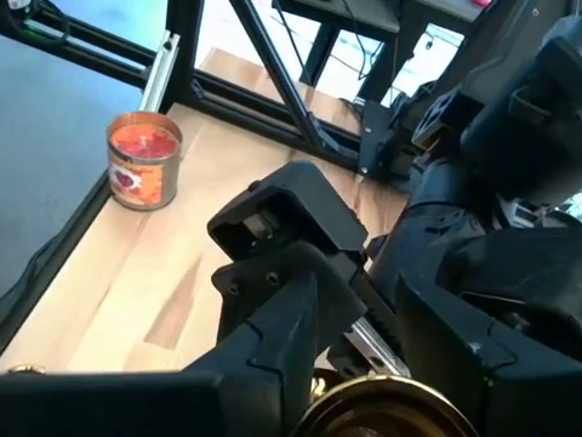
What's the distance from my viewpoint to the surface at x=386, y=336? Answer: Depth: 0.148 m.
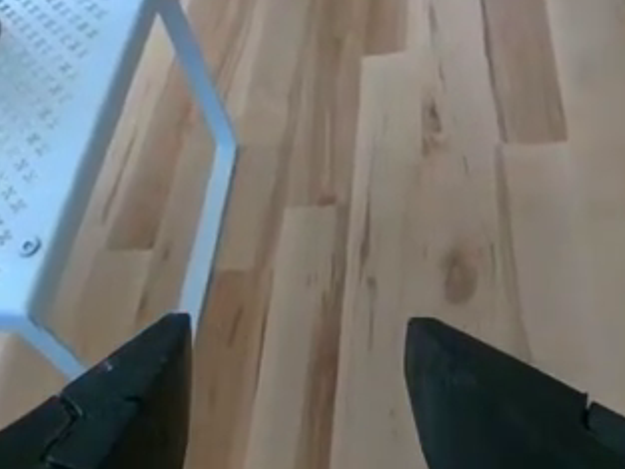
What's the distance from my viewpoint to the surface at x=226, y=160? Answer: Depth: 0.464 m.
